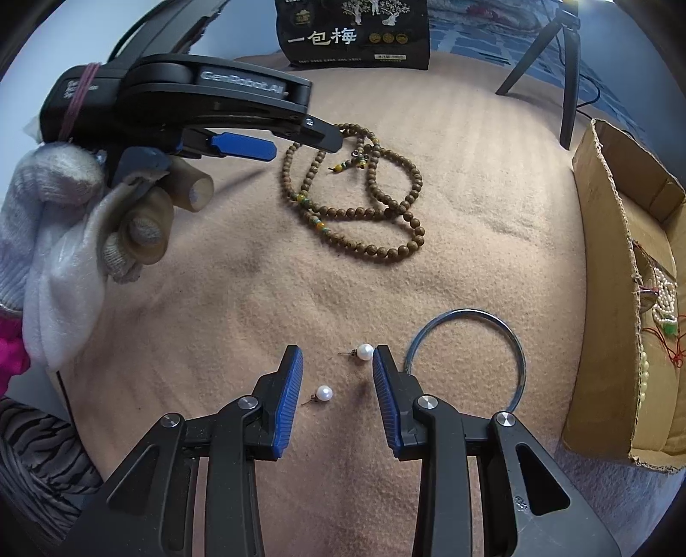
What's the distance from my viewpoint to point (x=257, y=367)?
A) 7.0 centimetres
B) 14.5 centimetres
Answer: B
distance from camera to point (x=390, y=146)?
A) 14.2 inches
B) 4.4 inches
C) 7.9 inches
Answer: C
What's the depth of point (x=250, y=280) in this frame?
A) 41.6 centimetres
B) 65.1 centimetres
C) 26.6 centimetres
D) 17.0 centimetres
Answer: D
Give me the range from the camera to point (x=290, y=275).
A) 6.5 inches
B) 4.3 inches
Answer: A
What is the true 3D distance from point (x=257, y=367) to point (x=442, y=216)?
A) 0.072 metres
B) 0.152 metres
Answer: B
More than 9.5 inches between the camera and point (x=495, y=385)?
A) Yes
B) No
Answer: B
